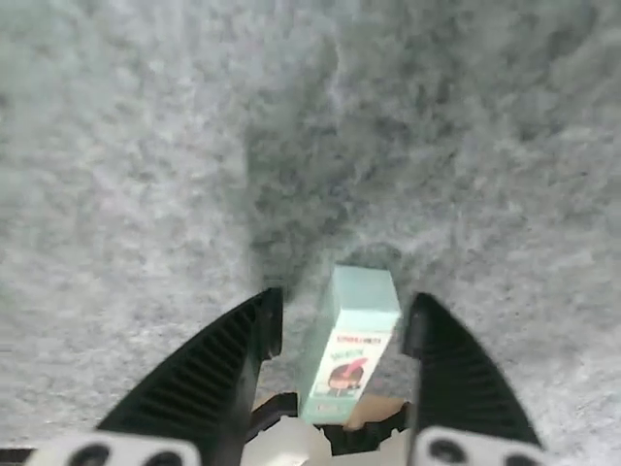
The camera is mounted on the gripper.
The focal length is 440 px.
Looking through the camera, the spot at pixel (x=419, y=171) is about 0.10 metres away.
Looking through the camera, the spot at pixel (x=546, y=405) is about 0.18 metres away.
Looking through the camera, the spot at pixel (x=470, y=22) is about 0.08 metres away.
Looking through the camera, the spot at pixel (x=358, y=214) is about 0.11 metres away.
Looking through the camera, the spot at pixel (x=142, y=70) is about 0.09 metres away.
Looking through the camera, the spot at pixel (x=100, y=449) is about 0.07 metres away.
